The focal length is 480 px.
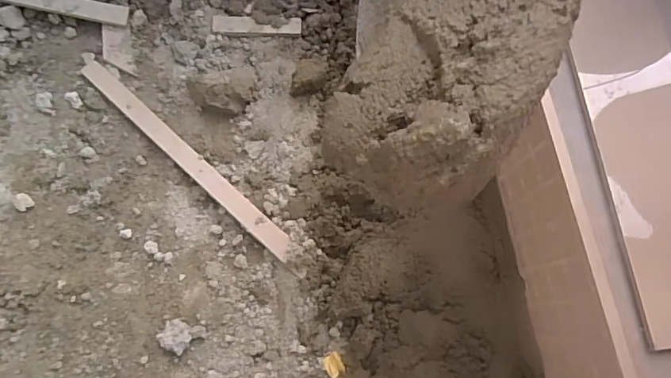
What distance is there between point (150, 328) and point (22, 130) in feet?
0.712

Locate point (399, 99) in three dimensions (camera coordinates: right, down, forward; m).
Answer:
(0.028, -0.039, 0.210)

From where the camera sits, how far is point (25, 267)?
16.06 inches

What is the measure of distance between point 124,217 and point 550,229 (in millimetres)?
352

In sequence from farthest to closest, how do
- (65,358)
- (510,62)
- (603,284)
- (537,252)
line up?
(65,358)
(537,252)
(603,284)
(510,62)

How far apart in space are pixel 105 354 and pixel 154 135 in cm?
19.3

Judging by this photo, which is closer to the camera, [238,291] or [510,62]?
[510,62]

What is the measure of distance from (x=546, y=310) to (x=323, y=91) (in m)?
0.265

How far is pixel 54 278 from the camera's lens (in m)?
0.410

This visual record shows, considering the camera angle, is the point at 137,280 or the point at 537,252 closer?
the point at 537,252

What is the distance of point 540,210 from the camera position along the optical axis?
12.73 inches

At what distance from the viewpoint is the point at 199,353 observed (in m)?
0.407

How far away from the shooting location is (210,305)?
41.9 cm

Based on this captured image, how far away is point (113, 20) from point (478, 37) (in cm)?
39.7

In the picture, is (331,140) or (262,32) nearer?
(331,140)

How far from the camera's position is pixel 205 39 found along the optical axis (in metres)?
0.475

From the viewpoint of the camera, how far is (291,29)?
48.3 cm

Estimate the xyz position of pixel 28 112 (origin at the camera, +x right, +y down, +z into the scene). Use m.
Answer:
(-0.284, -0.071, 0.449)

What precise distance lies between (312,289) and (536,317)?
175mm

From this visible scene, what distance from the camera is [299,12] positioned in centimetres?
48.5

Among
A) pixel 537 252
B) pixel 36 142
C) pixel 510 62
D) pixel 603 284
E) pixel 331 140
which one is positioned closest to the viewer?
pixel 510 62

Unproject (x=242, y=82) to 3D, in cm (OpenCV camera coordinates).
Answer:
(-8.8, -10.0, 45.9)

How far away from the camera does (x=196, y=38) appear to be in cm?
47.5
